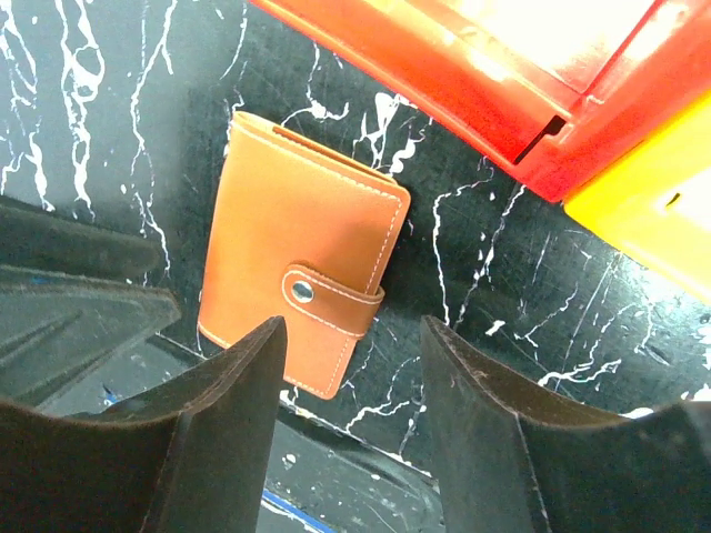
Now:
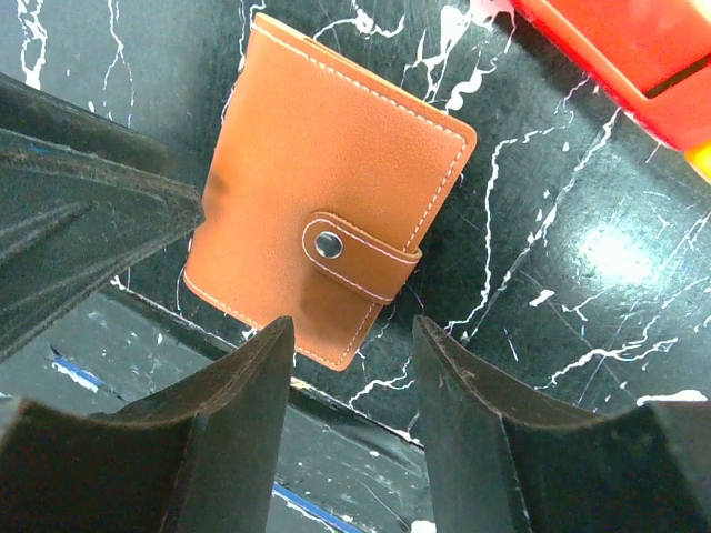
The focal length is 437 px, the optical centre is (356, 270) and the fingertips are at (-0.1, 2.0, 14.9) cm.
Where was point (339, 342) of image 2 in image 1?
[324, 374]
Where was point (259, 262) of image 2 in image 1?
[251, 309]
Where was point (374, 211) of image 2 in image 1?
[337, 261]
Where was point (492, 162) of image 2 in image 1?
[434, 213]
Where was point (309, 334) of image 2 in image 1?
[299, 368]
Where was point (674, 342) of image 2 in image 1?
[619, 363]
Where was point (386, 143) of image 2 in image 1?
[339, 207]
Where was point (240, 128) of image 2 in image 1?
[228, 203]
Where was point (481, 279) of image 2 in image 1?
[441, 313]
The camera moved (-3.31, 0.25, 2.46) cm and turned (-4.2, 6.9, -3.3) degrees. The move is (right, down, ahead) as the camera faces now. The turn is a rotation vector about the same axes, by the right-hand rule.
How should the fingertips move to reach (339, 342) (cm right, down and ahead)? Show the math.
Match in image 1: (324, 374)
Lens distortion: small
Without the rotation = (324, 374) rotated by (4.2, -6.9, 3.3) degrees = (266, 339)
Disparity in x = 266 - 339 = -73 px
Pixels from centre = 266 - 356 = -90 px
Depth = (focal length · move right - pixels from centre · move ahead) / disparity = (437 · (-3.31) - (-90) · 2.46) / (-73) = (-1446.47 - (-221.4)) / (-73) = -1225.07 / (-73) = 16.8 cm
Right of the camera = (x - centre x) · depth / focal length = (339 - 356) · 16.8 / 437 = -0.7 cm
Down from the camera = (y - centre y) · depth / focal length = (342 - 270) · 16.8 / 437 = 2.8 cm
From the fingertips = (right, down, depth) - fingertips = (-0.7, 2.8, 16.8) - (-0.1, 2.0, 14.9) = (-0.6, 0.8, 1.9) cm
Is that point where the fingertips would close? no
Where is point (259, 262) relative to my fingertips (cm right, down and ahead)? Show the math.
Match in image 1: (251, 309)
Lens distortion: small
Without the rotation = (251, 309) rotated by (4.2, -6.9, 3.3) degrees = (193, 270)
Disparity in x = 193 - 259 = -66 px
Pixels from centre = 193 - 356 = -163 px
Depth = (focal length · move right - pixels from centre · move ahead) / disparity = (437 · (-3.31) - (-163) · 2.46) / (-66) = (-1446.47 - (-400.98)) / (-66) = -1045.49 / (-66) = 15.8 cm
Right of the camera = (x - centre x) · depth / focal length = (259 - 356) · 15.8 / 437 = -3.5 cm
Down from the camera = (y - centre y) · depth / focal length = (262 - 270) · 15.8 / 437 = -0.3 cm
From the fingertips = (right, down, depth) - fingertips = (-3.5, -0.3, 15.8) - (-0.1, 2.0, 14.9) = (-3.4, -2.3, 0.9) cm
Is that point where the fingertips would close? no
